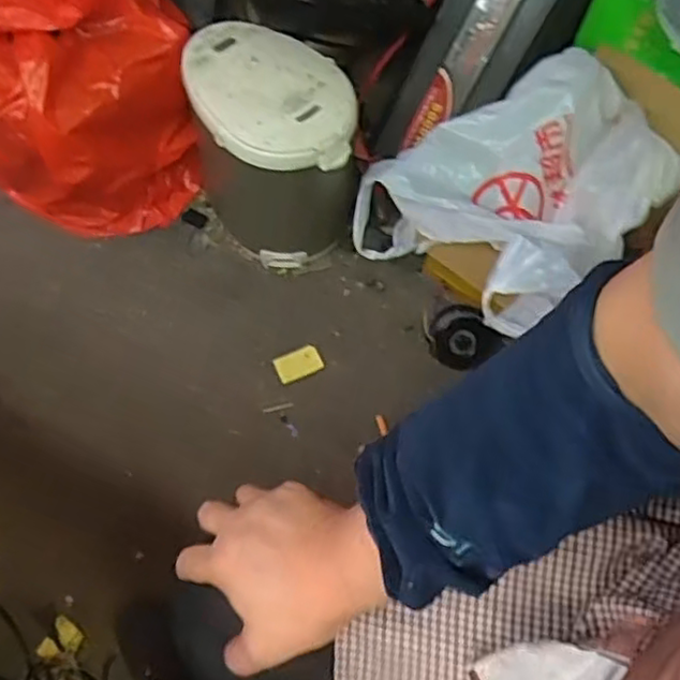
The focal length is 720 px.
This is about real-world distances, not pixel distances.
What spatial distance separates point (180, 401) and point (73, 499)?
0.679 feet

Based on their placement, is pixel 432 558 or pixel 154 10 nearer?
pixel 432 558

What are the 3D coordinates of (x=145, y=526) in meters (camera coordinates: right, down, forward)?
(-0.282, 0.269, 1.055)

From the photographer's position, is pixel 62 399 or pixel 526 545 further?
pixel 62 399

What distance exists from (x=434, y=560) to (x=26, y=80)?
35.56 inches

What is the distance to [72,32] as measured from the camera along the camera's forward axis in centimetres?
101.5

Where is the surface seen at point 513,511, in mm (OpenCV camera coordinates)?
(83, 82, 351)

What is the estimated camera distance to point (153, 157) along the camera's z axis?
3.853ft

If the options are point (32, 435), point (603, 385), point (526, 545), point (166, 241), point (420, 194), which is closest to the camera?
point (603, 385)

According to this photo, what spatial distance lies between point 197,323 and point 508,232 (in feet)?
1.763

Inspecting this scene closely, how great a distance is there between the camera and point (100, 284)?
3.927ft

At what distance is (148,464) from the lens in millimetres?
1097

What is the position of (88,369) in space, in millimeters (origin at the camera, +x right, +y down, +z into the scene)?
(-396, 46, 1143)

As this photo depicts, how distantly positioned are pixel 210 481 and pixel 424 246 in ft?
1.558

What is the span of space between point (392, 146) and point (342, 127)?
10.60 inches

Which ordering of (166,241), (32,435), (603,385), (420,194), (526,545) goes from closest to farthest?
(603,385), (526,545), (420,194), (32,435), (166,241)

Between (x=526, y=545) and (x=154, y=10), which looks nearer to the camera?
(x=526, y=545)

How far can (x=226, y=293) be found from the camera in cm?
120.6

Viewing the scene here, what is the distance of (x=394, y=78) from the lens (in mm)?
1200

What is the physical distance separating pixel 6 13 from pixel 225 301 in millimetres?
515

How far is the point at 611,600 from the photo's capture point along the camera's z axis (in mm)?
457

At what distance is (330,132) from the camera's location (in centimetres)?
98.7

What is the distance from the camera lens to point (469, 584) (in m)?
0.418
